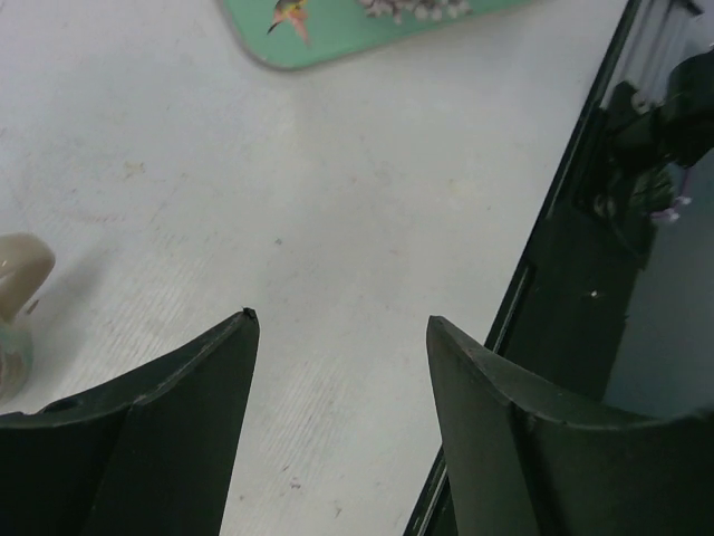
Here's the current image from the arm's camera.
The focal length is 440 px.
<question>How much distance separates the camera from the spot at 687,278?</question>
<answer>54.5 cm</answer>
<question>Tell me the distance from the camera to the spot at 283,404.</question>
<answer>35.8 cm</answer>
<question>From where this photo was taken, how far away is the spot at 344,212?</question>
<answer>39.9 cm</answer>
